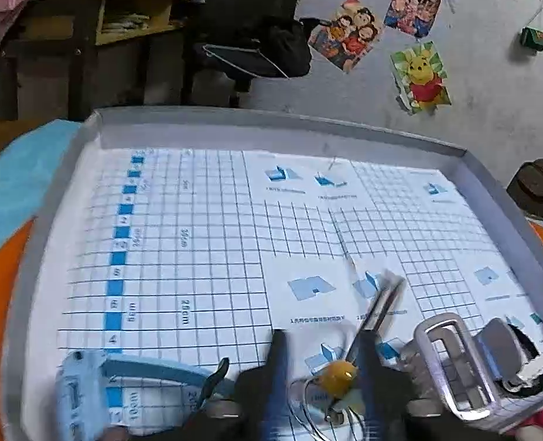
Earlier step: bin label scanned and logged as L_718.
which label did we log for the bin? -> L_718
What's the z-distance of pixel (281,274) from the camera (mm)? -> ~204 mm
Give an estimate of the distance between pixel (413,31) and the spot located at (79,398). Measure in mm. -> ~2047 mm
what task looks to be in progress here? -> picking small items from a bin
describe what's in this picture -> A shallow grey-rimmed bin with a white and blue grid-patterned base holds a pale blue curved item, a small yellow object, thin wires and some silvery parts, with blurry dark shapes at the bottom edge.
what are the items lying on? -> They're on a white base printed with black grid lines and blue patches.
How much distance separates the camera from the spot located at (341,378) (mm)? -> ~130 mm
